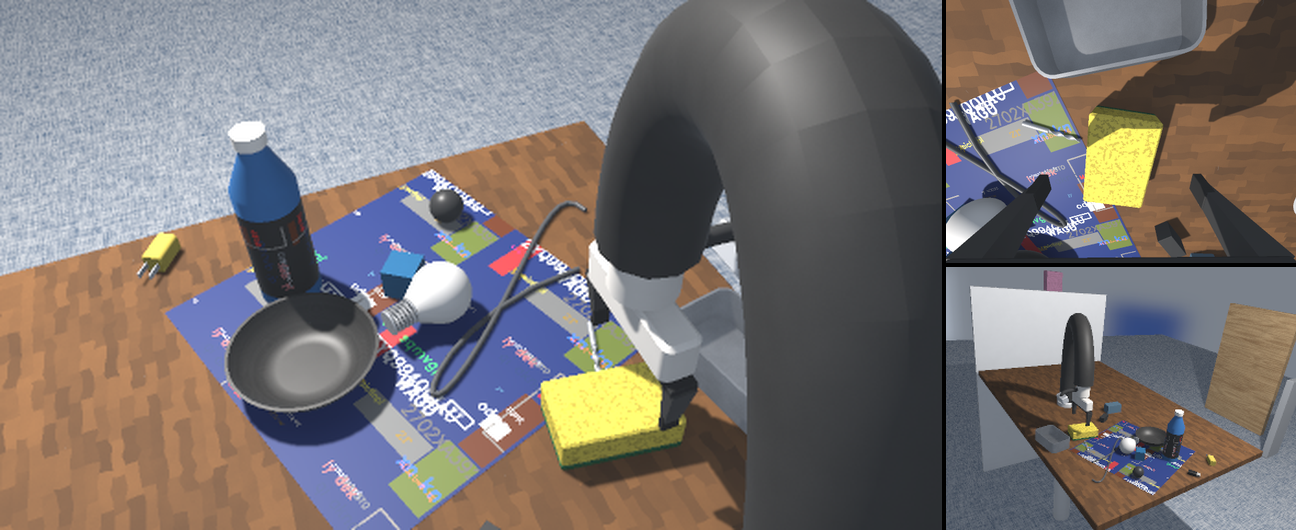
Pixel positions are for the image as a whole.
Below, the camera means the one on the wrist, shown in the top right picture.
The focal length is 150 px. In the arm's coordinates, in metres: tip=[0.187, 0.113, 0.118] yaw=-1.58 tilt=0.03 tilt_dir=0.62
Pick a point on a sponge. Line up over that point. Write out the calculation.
Sponge: at (1119, 155)
Going straight down, the gripper lands at: (1121, 155)
Error right in the picture ≈ -0.001 m
Error up in the picture ≈ 0.000 m
Picture right, in the arm's axes = (cos(yaw), sin(yaw)) = (cos(-1.58), sin(-1.58)) = (-0.009, -1.000)
Picture up, in the arm's axes = (-sin(yaw), cos(yaw)) = (1.000, -0.009)
Move = error right × picture right + error up × picture up = -0.001 × (-0.009, -1.000) + 0.000 × (1.000, -0.009) = (0.000, 0.001) m
Goal = tip + move = (0.187, 0.113) + (0.000, 0.001) = (0.187, 0.114) m
Length of the move = √(0.000² + 0.001²) = 0.001 m
Lined up to begin with (within 0.02 m)? 0.001 < 0.02, so yes
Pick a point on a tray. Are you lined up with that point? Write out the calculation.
Tray: at (1106, 33)
Going straight down, the gripper lands at: (1121, 155)
Error right in the picture ≈ -0.014 m
Error up in the picture ≈ 0.107 m
Picture right, in the arm's axes = (cos(yaw), sin(yaw)) = (cos(-1.58), sin(-1.58)) = (-0.009, -1.000)
Picture up, in the arm's axes = (-sin(yaw), cos(yaw)) = (1.000, -0.009)
Move = error right × picture right + error up × picture up = -0.014 × (-0.009, -1.000) + 0.107 × (1.000, -0.009) = (0.107, 0.013) m
Goal = tip + move = (0.187, 0.113) + (0.107, 0.013) = (0.294, 0.126) m
Length of the move = √(0.107² + 0.013²) = 0.108 m
Lined up (within 0.02 m)? 0.108 ≥ 0.02, so no
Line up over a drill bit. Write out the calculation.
Drill bit: at (1048, 131)
Going straight down, the gripper lands at: (1121, 155)
Error right in the picture ≈ -0.082 m
Error up in the picture ≈ 0.013 m
Picture right, in the arm's axes = (cos(yaw), sin(yaw)) = (cos(-1.58), sin(-1.58)) = (-0.009, -1.000)
Picture up, in the arm's axes = (-sin(yaw), cos(yaw)) = (1.000, -0.009)
Move = error right × picture right + error up × picture up = -0.082 × (-0.009, -1.000) + 0.013 × (1.000, -0.009) = (0.014, 0.082) m
Goal = tip + move = (0.187, 0.113) + (0.014, 0.082) = (0.201, 0.195) m
Length of the move = √(0.014² + 0.082²) = 0.083 m
Lined up to begin with (within 0.02 m)? 0.083 ≥ 0.02, so no
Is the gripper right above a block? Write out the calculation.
Block: at (1169, 240)
Going straight down, the gripper lands at: (1121, 155)
Error right in the picture ≈ 0.067 m
Error up in the picture ≈ -0.139 m
Picture right, in the arm's axes = (cos(yaw), sin(yaw)) = (cos(-1.58), sin(-1.58)) = (-0.009, -1.000)
Picture up, in the arm's axes = (-sin(yaw), cos(yaw)) = (1.000, -0.009)
Move = error right × picture right + error up × picture up = 0.067 × (-0.009, -1.000) + (-0.139) × (1.000, -0.009) = (-0.140, -0.066) m
Goal = tip + move = (0.187, 0.113) + (-0.140, -0.066) = (0.047, 0.047) m
Length of the move = √((-0.140)² + (-0.066)²) = 0.155 m
Lined up (within 0.02 m)? 0.155 ≥ 0.02, so no
